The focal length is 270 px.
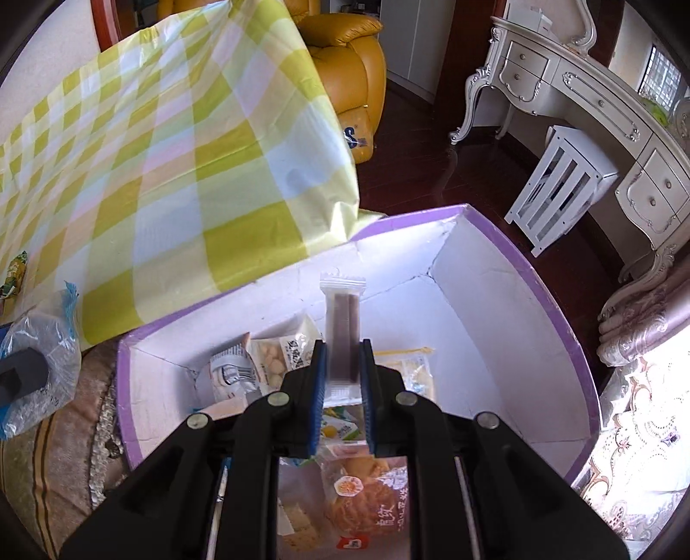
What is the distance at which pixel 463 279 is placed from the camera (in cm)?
24.6

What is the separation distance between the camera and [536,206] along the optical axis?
78.3 centimetres

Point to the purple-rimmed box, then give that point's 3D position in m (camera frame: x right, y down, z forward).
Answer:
(509, 344), at (0.156, 0.058, 0.212)

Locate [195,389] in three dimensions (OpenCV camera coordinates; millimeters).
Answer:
(-151, 107, 224)

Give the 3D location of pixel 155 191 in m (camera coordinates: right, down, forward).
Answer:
(-0.154, -0.075, 0.167)

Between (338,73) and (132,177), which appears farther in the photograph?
(338,73)

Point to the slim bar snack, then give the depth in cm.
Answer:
(343,340), 12.3 cm

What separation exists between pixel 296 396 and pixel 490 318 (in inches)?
8.44

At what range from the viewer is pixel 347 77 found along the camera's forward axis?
0.712 m

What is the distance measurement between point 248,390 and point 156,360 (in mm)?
83

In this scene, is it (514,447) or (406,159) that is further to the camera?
(406,159)

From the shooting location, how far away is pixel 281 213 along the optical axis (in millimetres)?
155

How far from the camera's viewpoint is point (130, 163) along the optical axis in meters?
0.192

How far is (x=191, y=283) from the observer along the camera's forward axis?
13.4cm

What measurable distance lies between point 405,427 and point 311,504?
0.191 m

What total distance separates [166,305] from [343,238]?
0.114 m

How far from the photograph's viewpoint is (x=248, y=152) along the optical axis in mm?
182

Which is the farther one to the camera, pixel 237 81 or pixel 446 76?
pixel 446 76

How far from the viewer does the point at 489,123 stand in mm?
1217
